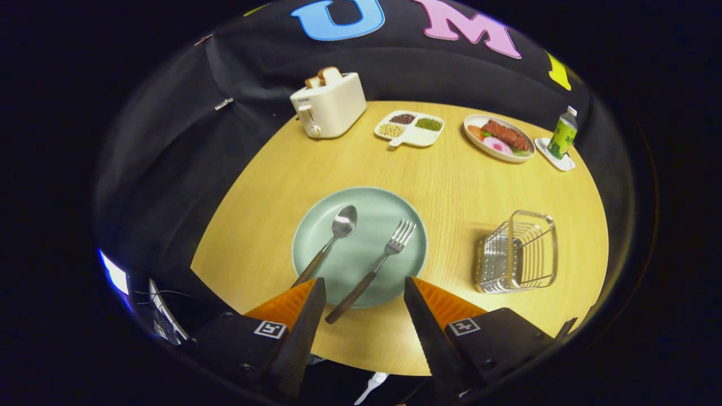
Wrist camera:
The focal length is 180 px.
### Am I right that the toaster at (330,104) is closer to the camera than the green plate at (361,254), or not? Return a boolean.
False

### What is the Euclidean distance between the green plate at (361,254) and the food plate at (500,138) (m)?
Approximately 0.478 m

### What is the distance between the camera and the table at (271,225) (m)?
Approximately 0.339 m

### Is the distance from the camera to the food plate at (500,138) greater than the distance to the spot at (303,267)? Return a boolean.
True

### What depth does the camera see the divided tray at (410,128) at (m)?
Approximately 0.427 m

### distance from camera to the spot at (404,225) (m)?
Approximately 0.283 m

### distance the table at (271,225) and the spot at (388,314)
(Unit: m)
Approximately 0.284 m

